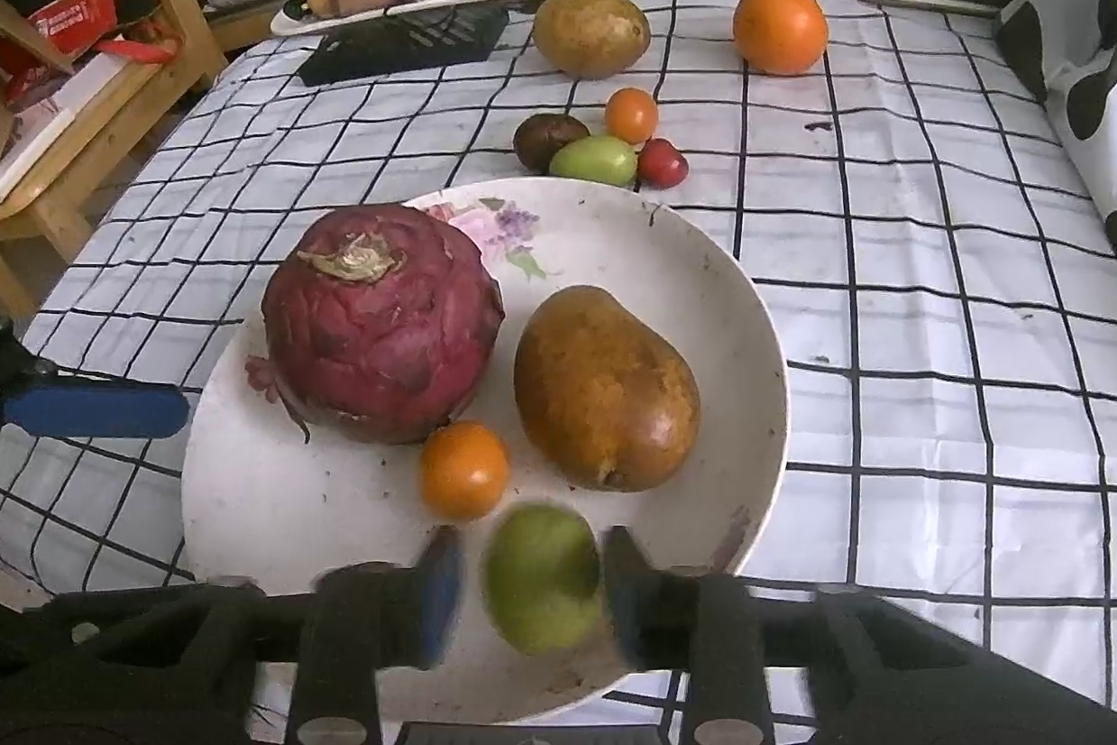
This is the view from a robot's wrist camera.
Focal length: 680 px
### Which image direction, right or left, takes a centred tool away from the white plate seen at (278, 510)?
right

### When grasped by the same hand, would the small orange fruit seen at (462, 457) stick out further from the fingers than the wrinkled purple-red fruit seen at (383, 315)?
no

### In this frame rotated by 180 degrees, is the tan oval fruit seen at (593, 33) to the right or left of the wrinkled purple-red fruit seen at (383, 315)?
left

### If you ran np.fliplr on the photo, which side would the white plate seen at (278, 510) appear on, left or right?
right

### Seen from the camera, in which direction would pushing the tan oval fruit seen at (593, 33) sideways first bring it nearer to the wrinkled purple-red fruit seen at (383, 315): right or left?
left

